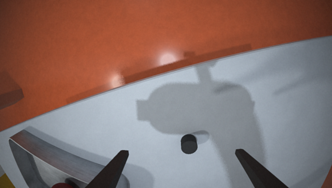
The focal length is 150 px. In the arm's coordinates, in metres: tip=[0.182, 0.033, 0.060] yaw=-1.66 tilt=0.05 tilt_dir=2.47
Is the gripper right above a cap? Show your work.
Cap: at (189, 144)
Where the gripper would land: (180, 115)
Gap right in the picture: about 0.011 m
Gap up in the picture: about -0.031 m
Picture right, in the arm's axes = (cos(yaw), sin(yaw)) = (cos(-1.66), sin(-1.66)) = (-0.089, -0.996)
Picture up, in the arm's axes = (-sin(yaw), cos(yaw)) = (0.996, -0.089)
Move = gap right * picture right + gap up * picture up = 0.011 * (-0.089, -0.996) + (-0.031) * (0.996, -0.089) = (-0.032, -0.008) m
Goal = tip + move = (0.182, 0.033) + (-0.032, -0.008) = (0.150, 0.025) m
Distance to move = sqrt((-0.032)^2 + (-0.008)^2) = 0.033 m
Lined up (within 0.02 m)? 0.033 >= 0.02, so no
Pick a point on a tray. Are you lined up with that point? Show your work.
Tray: at (55, 159)
Where the gripper would land: (180, 115)
Gap right in the picture: about -0.200 m
Gap up in the picture: about -0.081 m
Picture right, in the arm's axes = (cos(yaw), sin(yaw)) = (cos(-1.66), sin(-1.66)) = (-0.089, -0.996)
Picture up, in the arm's axes = (-sin(yaw), cos(yaw)) = (0.996, -0.089)
Move = gap right * picture right + gap up * picture up = -0.200 * (-0.089, -0.996) + (-0.081) * (0.996, -0.089) = (-0.063, 0.206) m
Goal = tip + move = (0.182, 0.033) + (-0.063, 0.206) = (0.119, 0.239) m
Distance to move = sqrt((-0.063)^2 + 0.206^2) = 0.215 m
Lined up (within 0.02 m)? 0.215 >= 0.02, so no
